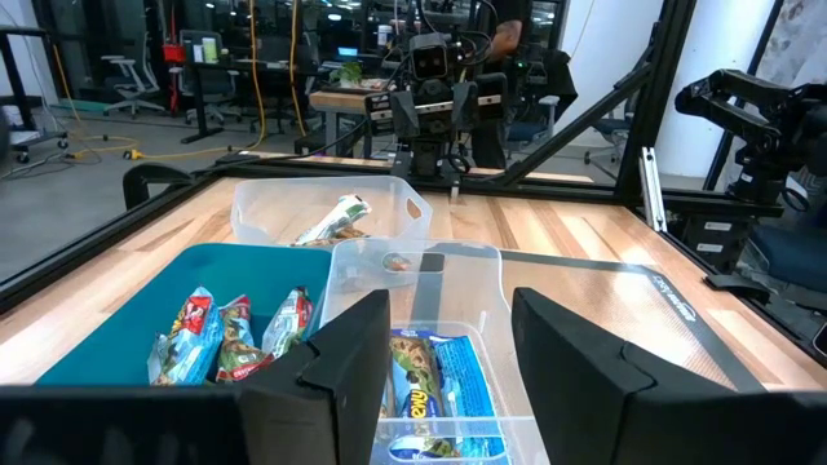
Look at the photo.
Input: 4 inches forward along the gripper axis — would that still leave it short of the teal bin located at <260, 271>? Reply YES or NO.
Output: YES.
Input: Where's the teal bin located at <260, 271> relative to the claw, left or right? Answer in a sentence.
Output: The teal bin located at <260, 271> lies to the gripper's left.
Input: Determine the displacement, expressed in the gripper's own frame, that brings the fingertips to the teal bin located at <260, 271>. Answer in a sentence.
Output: Using the gripper's own axes, the move from the fingertips to the teal bin located at <260, 271> is 5.8 inches to the left, 3.8 inches down and 9.2 inches forward.
